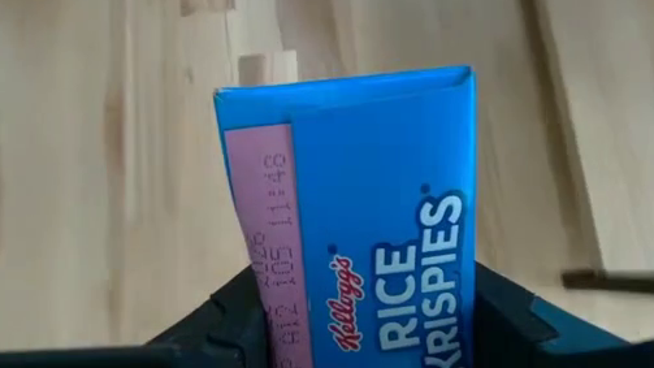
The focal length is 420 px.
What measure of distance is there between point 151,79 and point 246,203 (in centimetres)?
28.6

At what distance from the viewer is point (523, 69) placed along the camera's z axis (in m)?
0.302

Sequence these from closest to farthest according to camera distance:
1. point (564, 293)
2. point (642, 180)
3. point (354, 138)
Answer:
point (354, 138)
point (642, 180)
point (564, 293)

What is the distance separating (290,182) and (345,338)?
0.098 feet

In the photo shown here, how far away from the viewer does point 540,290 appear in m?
0.271

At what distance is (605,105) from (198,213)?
0.266 m

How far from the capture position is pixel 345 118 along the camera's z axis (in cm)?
6.7

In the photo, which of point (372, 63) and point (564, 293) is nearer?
point (564, 293)

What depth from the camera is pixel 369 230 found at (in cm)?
7.1

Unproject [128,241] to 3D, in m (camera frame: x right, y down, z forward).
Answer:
(-0.140, 0.040, 0.293)

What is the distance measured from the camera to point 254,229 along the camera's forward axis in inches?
2.81

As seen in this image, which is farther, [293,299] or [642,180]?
[642,180]

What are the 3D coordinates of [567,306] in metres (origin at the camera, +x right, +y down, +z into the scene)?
(0.154, 0.078, 0.268)

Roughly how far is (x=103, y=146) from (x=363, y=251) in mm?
296

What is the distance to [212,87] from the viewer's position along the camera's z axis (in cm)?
31.3

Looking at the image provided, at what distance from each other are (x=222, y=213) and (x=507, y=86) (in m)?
0.221

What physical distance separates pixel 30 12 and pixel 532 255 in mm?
422

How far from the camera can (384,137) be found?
68 millimetres

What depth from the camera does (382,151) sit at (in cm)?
6.9

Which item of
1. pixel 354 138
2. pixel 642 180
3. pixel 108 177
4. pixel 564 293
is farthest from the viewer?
pixel 108 177

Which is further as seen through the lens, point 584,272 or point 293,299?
point 584,272

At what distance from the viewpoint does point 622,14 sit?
257 millimetres

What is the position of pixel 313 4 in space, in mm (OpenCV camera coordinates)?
(-10, -137, 323)
